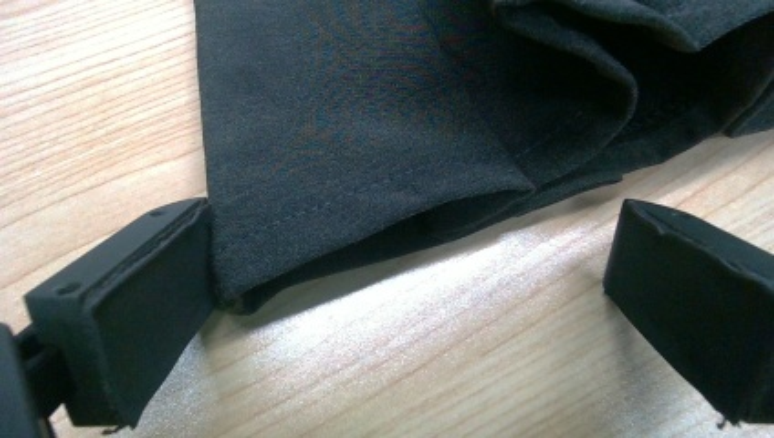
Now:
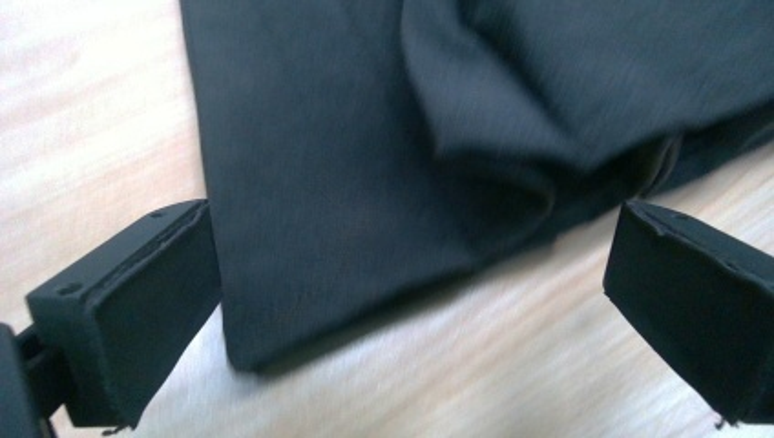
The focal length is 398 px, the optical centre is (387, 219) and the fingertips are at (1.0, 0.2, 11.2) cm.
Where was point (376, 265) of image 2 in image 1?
[409, 177]
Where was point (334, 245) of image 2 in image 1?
[355, 155]
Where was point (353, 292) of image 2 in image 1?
[377, 205]
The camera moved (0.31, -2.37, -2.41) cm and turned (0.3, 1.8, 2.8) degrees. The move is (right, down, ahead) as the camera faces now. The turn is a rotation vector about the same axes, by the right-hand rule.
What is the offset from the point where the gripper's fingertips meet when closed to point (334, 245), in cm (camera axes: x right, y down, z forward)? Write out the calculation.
Match in image 1: (355, 155)
Lens distortion: small
Corrected for the turn = (355, 155) rotated by (-0.3, -1.8, -2.8) degrees = (339, 159)
Shift in y = 159 − 245 = -86 px
Pixels from centre = 159 − 219 = -60 px
Depth = (focal length × move down − pixels from centre × move ahead) ÷ shift = (398 × (-2.37) − (-60) × (-2.41)) ÷ (-86) = (-943.26 − 144.6) ÷ (-86) = -1087.86 ÷ (-86) = 12.6 cm
Right of the camera = (x − centre x) × depth ÷ focal length = (334 − 387) × 12.6 ÷ 398 = -1.7 cm
Down from the camera = (y − centre y) × depth ÷ focal length = (245 − 219) × 12.6 ÷ 398 = 0.8 cm
From the fingertips = (right, down, depth) − fingertips = (-1.7, 0.8, 12.6) − (1.0, 0.2, 11.2) = (-2.7, 0.6, 1.4) cm
Between the fingers? maybe
